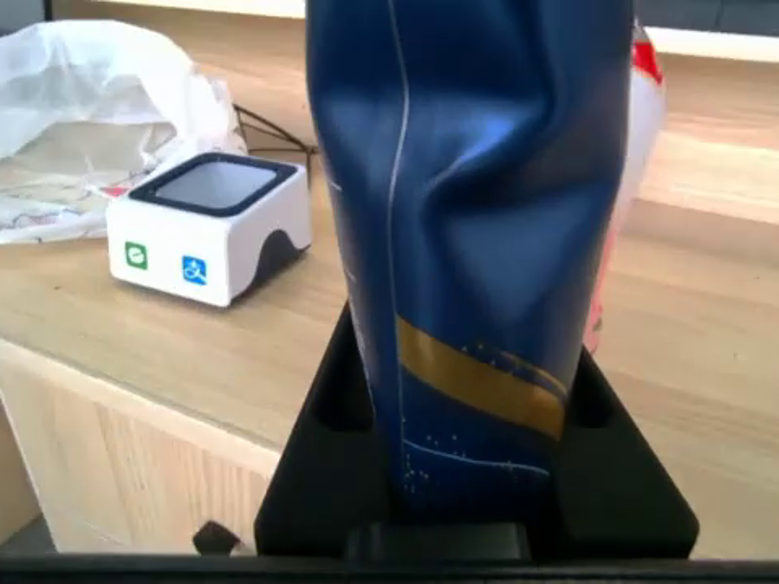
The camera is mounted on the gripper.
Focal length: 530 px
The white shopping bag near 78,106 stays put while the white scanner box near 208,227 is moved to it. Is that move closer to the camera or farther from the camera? farther
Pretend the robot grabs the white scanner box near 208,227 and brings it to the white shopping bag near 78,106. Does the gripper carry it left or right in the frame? left
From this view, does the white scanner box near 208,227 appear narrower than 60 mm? No.
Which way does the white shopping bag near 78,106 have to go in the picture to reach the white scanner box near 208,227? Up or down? down
